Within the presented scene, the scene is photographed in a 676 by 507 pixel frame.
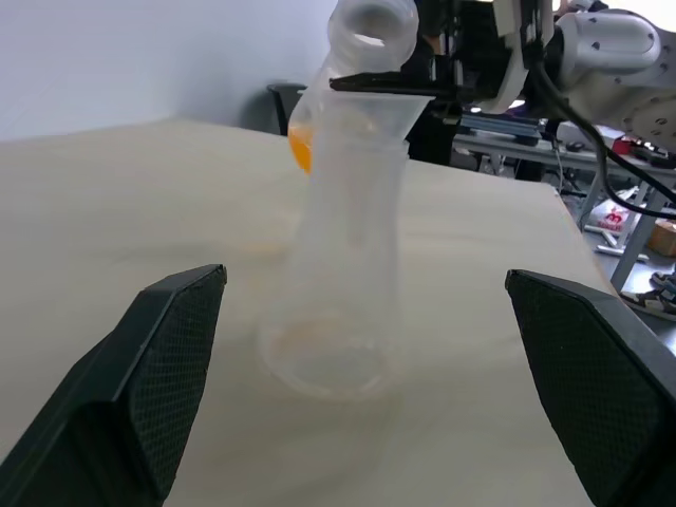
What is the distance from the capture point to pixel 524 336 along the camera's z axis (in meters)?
0.09

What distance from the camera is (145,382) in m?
0.06

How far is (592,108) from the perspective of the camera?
283mm

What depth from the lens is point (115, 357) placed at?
0.198 ft

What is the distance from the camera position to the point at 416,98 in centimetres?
20.5

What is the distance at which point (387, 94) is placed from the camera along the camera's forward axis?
199 millimetres

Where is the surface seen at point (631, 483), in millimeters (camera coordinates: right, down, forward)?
(43, 34, 61)

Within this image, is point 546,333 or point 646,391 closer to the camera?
point 646,391

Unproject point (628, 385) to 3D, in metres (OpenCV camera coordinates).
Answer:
(0.043, 0.020, 0.061)

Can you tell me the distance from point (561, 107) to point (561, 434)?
231mm

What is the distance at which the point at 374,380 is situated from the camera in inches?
9.52

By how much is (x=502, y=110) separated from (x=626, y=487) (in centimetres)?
21.6

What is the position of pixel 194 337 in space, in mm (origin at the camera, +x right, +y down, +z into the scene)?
(-27, 16, 79)

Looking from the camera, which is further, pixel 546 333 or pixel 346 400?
pixel 346 400

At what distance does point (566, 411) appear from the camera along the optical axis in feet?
0.25

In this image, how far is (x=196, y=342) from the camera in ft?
0.26

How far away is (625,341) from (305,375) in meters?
0.19

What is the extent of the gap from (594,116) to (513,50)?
116mm

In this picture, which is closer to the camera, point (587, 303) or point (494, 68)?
point (587, 303)

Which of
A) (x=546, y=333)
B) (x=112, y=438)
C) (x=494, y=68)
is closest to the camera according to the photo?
(x=112, y=438)

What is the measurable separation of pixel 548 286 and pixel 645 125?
282mm

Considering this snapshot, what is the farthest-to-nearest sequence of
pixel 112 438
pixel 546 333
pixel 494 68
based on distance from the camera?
pixel 494 68, pixel 546 333, pixel 112 438
